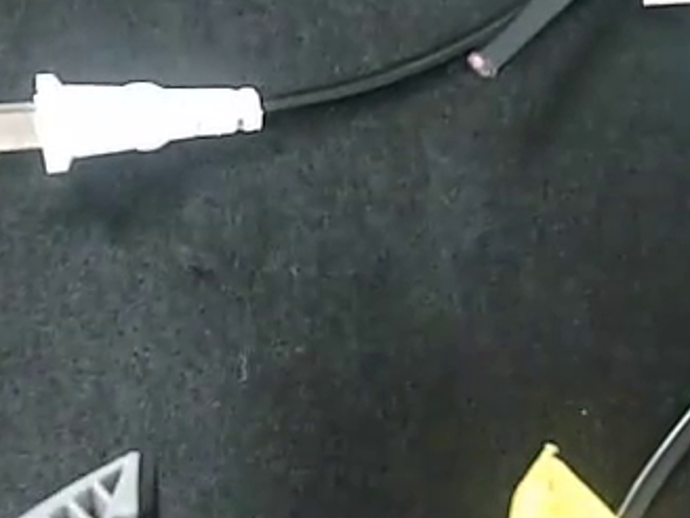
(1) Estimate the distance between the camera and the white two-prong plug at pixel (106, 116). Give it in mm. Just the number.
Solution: 162
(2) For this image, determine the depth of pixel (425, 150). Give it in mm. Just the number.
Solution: 177
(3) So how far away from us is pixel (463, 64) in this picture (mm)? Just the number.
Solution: 181
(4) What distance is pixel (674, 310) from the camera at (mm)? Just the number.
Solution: 175
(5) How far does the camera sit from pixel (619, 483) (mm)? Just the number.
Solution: 168
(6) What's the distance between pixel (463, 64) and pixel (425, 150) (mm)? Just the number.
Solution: 17
